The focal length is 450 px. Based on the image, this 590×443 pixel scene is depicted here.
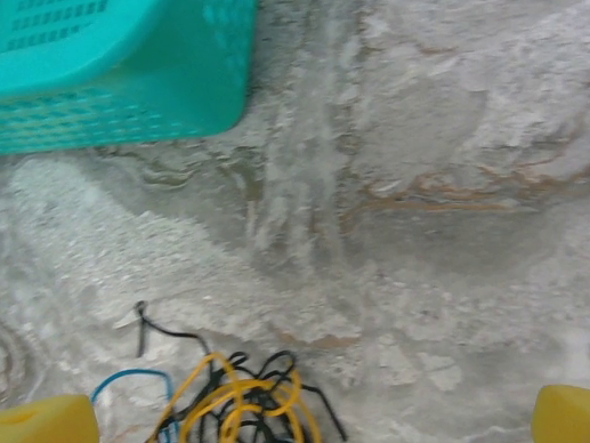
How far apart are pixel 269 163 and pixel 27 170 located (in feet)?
0.510

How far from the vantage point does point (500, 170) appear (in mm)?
172

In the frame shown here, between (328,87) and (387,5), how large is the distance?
4.8 cm

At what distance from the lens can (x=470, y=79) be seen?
0.613 feet

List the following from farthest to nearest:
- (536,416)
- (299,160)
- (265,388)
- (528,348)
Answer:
(299,160) > (265,388) > (528,348) > (536,416)

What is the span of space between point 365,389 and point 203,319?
7.8 centimetres

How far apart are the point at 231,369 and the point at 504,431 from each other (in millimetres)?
104

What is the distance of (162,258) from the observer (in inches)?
8.50

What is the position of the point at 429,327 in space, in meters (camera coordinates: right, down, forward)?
(0.051, 0.040, 0.165)

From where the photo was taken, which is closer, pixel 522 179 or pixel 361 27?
pixel 522 179

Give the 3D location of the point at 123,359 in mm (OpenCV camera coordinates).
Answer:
(-80, 65, 208)

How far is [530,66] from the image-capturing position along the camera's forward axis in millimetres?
180

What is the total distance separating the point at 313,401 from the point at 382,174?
0.319 feet

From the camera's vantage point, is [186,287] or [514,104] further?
[186,287]

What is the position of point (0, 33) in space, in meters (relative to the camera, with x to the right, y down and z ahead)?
(-0.194, -0.123, 0.304)

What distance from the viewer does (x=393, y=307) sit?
0.172m

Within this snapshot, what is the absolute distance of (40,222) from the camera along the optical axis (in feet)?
0.824

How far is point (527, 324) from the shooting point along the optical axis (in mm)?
154

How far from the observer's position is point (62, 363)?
8.63 inches

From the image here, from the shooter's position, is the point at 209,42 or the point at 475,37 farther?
the point at 475,37

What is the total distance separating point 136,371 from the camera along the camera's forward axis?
0.204m

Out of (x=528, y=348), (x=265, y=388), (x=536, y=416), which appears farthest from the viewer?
(x=265, y=388)

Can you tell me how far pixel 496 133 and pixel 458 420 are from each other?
11.1cm
